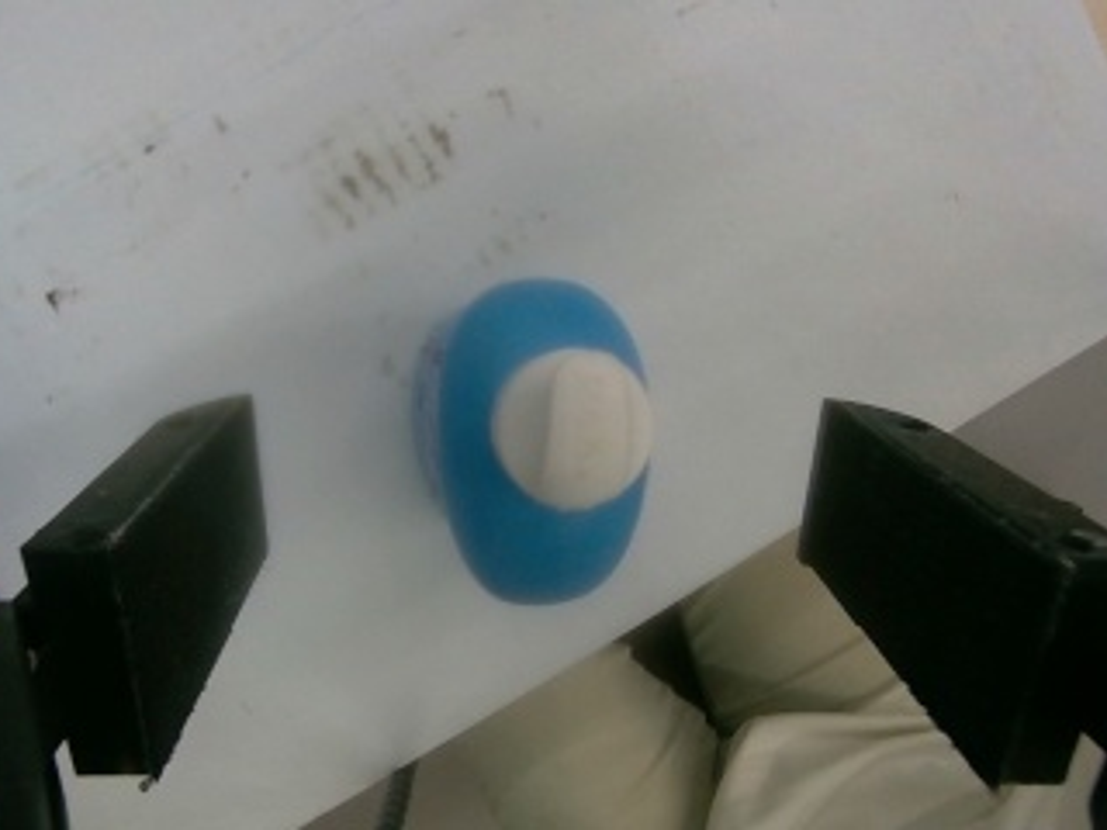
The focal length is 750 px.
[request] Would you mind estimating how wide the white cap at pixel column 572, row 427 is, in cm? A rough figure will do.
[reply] 3 centimeters
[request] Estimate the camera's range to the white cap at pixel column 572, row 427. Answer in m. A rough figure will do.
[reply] 0.14 meters
